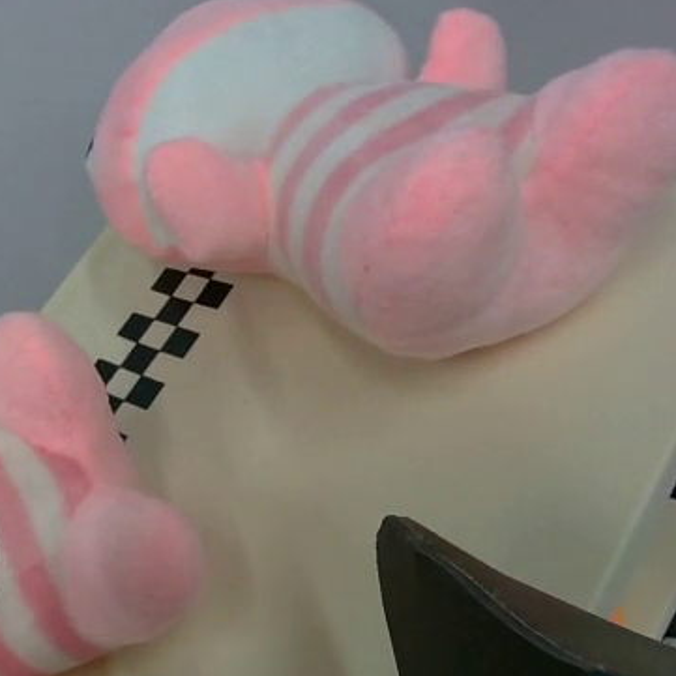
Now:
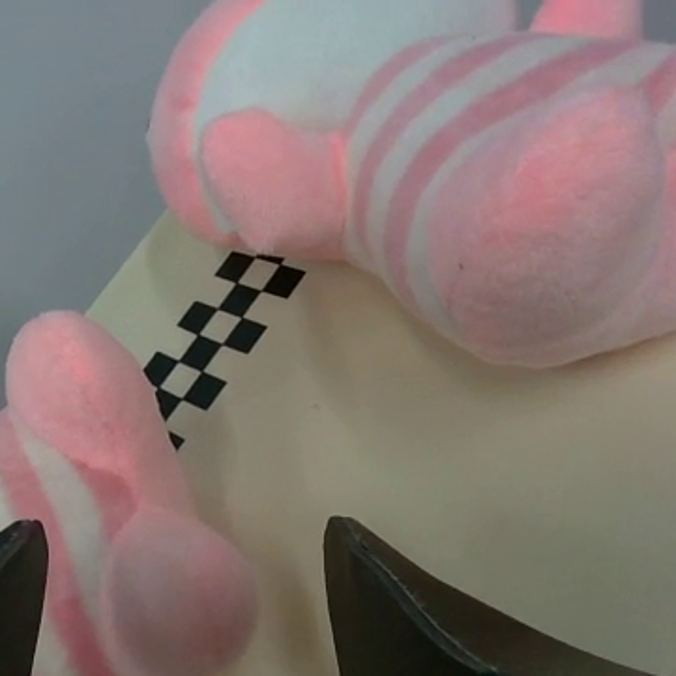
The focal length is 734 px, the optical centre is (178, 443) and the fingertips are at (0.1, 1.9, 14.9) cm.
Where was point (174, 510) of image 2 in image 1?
[128, 489]
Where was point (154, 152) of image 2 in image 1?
[96, 175]
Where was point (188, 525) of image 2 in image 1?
[141, 501]
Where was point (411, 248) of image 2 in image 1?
[325, 256]
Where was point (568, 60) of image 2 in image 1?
[447, 105]
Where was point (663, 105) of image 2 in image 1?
[519, 143]
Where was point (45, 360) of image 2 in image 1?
[9, 354]
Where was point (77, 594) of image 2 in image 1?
[41, 562]
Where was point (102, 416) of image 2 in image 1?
[60, 404]
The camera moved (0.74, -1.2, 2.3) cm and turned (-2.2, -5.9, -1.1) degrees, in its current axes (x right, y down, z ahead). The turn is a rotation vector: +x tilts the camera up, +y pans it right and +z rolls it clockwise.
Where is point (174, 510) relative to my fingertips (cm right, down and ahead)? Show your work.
In image 1: (128, 489)
Lens distortion: small
Without the rotation = (128, 489) rotated by (2.2, 5.9, 1.1) degrees = (203, 460)
Disparity in y = 460 − 510 = -50 px
Pixels from centre = 460 − 443 = 17 px
Depth = (focal length × move down − pixels from centre × move ahead) / disparity = (734 × (-1.2) − 17 × 2.3) / (-50) = (-880.8 − 39.1) / (-50) = -919.9 / (-50) = 18.4 cm
Right of the camera = (x − centre x) × depth / focal length = (174 − 178) × 18.4 / 734 = -0.1 cm
Down from the camera = (y − centre y) × depth / focal length = (510 − 443) × 18.4 / 734 = 1.7 cm
From the fingertips = (right, down, depth) − fingertips = (-0.1, 1.7, 18.4) − (0.1, 1.9, 14.9) = (-0.2, -0.2, 3.5) cm
Between the fingers? no
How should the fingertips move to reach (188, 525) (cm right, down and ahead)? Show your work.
In image 1: (141, 501)
Lens distortion: small
Without the rotation = (141, 501) rotated by (2.2, 5.9, 1.1) degrees = (216, 473)
Disparity in y = 473 − 525 = -52 px
Pixels from centre = 473 − 443 = 30 px
Depth = (focal length × move down − pixels from centre × move ahead) / disparity = (734 × (-1.2) − 30 × 2.3) / (-52) = (-880.8 − 69) / (-52) = -949.8 / (-52) = 18.3 cm
Right of the camera = (x − centre x) × depth / focal length = (188 − 178) × 18.3 / 734 = 0.2 cm
Down from the camera = (y − centre y) × depth / focal length = (525 − 443) × 18.3 / 734 = 2.0 cm
From the fingertips = (right, down, depth) − fingertips = (0.2, 2.0, 18.3) − (0.1, 1.9, 14.9) = (0.1, 0.1, 3.4) cm
Between the fingers? no
